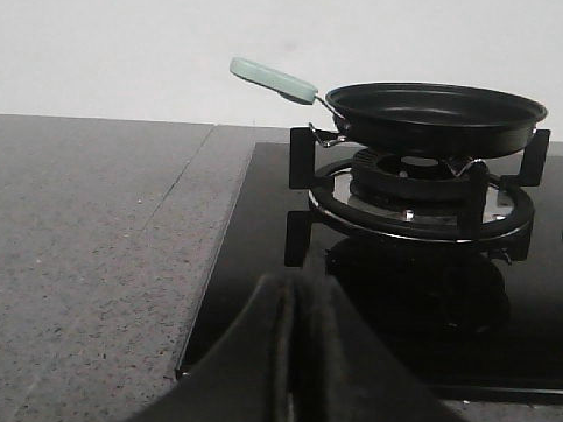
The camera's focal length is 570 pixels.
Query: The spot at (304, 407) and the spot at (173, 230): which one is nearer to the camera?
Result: the spot at (304, 407)
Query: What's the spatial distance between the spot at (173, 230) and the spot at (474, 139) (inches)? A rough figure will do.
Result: 9 inches
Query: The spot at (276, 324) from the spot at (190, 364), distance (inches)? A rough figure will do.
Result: 7 inches
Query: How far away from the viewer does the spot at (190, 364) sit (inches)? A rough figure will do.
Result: 11 inches
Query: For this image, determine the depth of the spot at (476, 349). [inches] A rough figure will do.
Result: 11 inches
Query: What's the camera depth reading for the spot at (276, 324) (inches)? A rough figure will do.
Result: 4 inches
